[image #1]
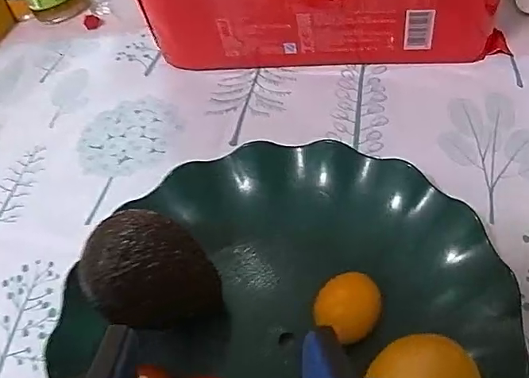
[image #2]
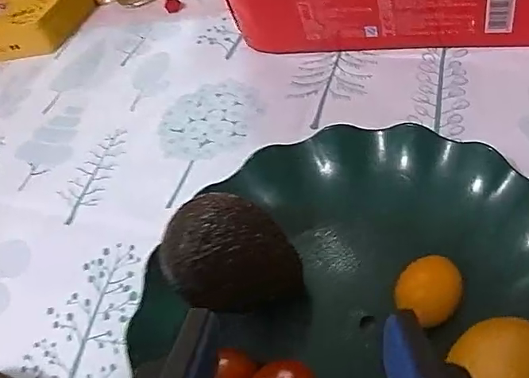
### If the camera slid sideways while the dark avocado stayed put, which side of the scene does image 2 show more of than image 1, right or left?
Left.

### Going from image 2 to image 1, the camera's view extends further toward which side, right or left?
Right.

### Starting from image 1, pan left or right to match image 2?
Left.

